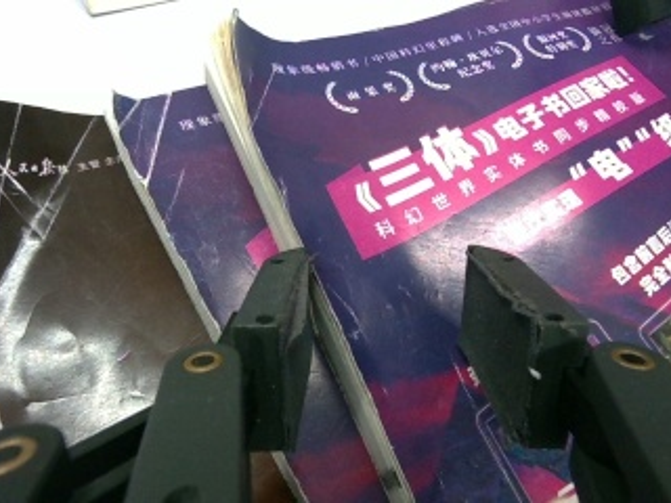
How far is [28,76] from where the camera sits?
15.8 cm

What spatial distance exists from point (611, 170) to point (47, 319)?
0.15 meters

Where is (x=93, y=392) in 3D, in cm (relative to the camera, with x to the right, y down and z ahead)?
(-5.5, 3.2, 10.5)

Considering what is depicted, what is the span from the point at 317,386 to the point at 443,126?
0.08 meters

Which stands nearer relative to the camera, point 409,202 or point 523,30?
point 409,202

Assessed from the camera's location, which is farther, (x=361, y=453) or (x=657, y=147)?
(x=657, y=147)

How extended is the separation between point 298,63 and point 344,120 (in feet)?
0.08

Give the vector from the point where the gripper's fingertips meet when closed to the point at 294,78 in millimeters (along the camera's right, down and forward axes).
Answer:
(-25, -54, 11)

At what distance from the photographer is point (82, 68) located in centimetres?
16.2

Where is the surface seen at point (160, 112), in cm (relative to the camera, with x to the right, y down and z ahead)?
(-5.0, -4.0, 13.2)

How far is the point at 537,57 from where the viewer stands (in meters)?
0.15

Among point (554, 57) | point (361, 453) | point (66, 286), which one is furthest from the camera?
point (554, 57)

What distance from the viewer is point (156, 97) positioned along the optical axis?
13.4 centimetres

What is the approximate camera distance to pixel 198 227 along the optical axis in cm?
10.3

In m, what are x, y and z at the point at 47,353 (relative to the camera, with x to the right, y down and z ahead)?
(-0.067, 0.024, 0.107)

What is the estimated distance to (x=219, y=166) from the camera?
0.11m

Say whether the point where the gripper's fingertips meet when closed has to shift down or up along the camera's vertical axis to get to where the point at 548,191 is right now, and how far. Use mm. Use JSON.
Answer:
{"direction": "up", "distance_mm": 22}

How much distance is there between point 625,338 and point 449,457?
4.7 cm

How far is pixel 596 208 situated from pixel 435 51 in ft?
0.24

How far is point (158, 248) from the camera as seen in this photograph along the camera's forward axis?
0.12m

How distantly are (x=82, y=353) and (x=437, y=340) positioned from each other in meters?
0.08

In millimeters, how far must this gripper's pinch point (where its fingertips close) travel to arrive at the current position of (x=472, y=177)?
32

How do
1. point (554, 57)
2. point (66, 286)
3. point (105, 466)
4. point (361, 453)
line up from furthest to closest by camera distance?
1. point (554, 57)
2. point (66, 286)
3. point (361, 453)
4. point (105, 466)

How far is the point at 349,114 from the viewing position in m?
0.12

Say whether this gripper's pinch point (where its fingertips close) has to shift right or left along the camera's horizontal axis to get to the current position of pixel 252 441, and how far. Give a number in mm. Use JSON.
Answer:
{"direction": "left", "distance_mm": 27}

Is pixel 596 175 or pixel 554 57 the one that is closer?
pixel 596 175

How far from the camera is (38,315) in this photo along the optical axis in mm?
111
